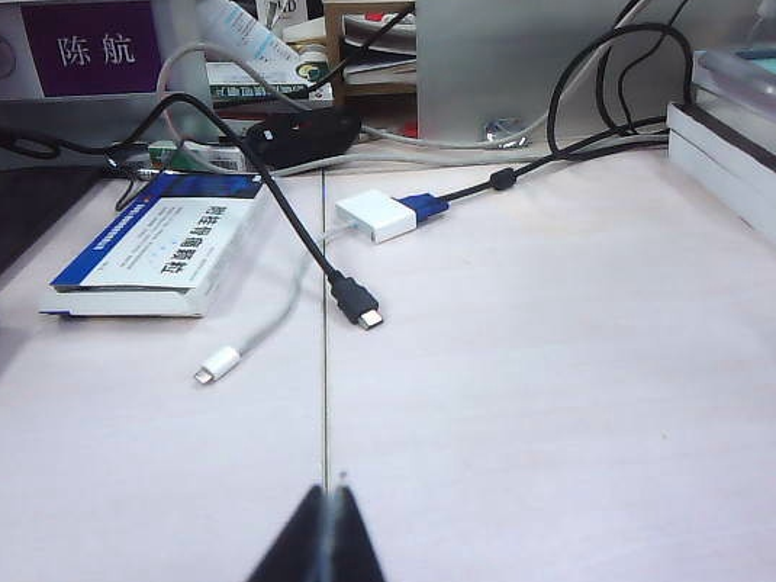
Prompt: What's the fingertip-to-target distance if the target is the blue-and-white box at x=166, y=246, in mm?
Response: About 396 mm

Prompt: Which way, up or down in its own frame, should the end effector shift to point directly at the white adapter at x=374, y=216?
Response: Down

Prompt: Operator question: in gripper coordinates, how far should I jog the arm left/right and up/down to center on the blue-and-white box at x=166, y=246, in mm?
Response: Left: 153 mm, then down: 144 mm

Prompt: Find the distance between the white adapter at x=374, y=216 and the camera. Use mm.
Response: About 506 mm

